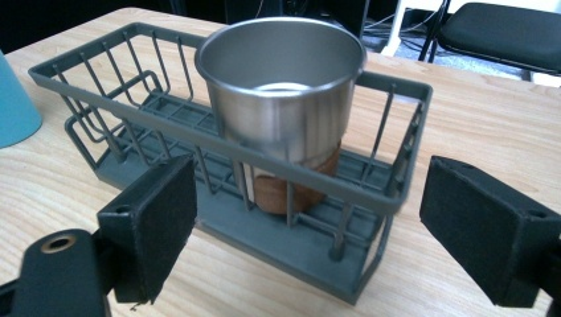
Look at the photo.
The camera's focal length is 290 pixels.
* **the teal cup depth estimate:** 27.6 cm
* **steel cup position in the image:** x=285, y=93
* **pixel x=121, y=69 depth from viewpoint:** 39.0 cm
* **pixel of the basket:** x=200, y=140
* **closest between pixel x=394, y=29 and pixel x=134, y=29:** pixel x=134, y=29
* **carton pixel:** carton not visible
